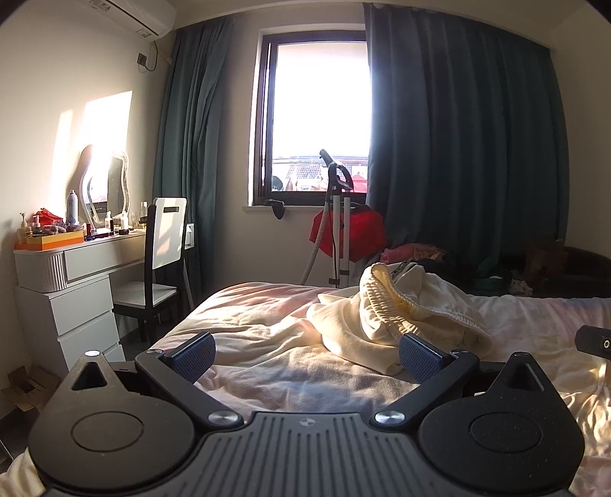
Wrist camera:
**Is the distance from the camera to the crumpled cream garment seen at 397,310 greater than the distance to pixel 419,150?**
No.

**How much deeper does pixel 396,121 sit in the image than the bed seen at 260,344?**
1.10 meters more distance.

**Measure the straight-line distance from the bed seen at 260,344 to pixel 201,86.**
Roughly 1.94 meters.

**Please tell me the depth of pixel 201,86 as seen from the camera.**
Estimated at 1.64 meters.

**Answer this for the image: pixel 384,245 closer to the camera than pixel 408,292?**
No.

**Could you work out the distance between pixel 408,292 and the crumpled cream garment seen at 397,310?**
I get 0.07 meters.

**Distance of pixel 167,161 relative to pixel 419,150?**
approx 1.71 meters

**distance from camera to pixel 252,80?**
Somewhere near 1.75 meters.

